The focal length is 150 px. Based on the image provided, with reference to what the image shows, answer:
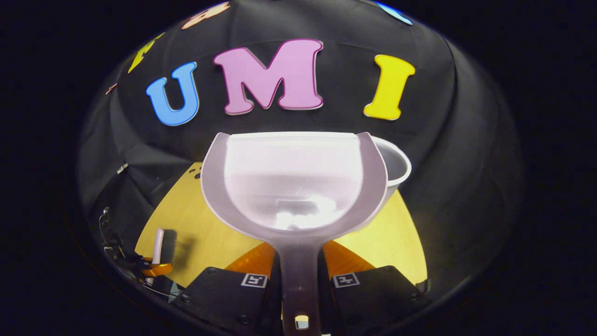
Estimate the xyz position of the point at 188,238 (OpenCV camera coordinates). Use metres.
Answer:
(-0.365, 0.250, 0.342)

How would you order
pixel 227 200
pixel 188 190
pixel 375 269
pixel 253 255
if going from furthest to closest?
pixel 188 190, pixel 227 200, pixel 253 255, pixel 375 269

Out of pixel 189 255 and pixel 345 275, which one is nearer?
pixel 345 275

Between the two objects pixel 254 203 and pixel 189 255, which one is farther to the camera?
pixel 189 255

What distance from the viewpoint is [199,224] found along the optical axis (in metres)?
0.394

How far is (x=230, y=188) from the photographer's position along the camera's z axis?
0.541 ft

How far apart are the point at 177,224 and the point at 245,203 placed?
458mm

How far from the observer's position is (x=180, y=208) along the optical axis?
41.3cm

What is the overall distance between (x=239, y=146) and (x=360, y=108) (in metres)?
0.321

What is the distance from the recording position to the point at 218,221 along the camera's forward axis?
42.0cm

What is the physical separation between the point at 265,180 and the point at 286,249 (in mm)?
96

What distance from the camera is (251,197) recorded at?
0.164 m

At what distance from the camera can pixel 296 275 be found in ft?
0.257

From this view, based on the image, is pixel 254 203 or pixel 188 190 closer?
pixel 254 203

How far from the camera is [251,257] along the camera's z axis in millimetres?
90

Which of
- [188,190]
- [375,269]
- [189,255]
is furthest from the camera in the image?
[188,190]

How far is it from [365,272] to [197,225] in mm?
523

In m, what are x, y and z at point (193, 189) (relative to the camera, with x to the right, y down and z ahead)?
(-0.431, 0.081, 0.492)

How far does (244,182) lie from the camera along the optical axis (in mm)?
171

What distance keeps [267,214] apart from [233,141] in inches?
4.66

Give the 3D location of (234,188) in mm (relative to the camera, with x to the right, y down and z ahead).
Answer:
(-78, 23, 166)

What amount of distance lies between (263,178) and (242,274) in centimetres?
12.7

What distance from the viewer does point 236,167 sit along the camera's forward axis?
0.583 feet
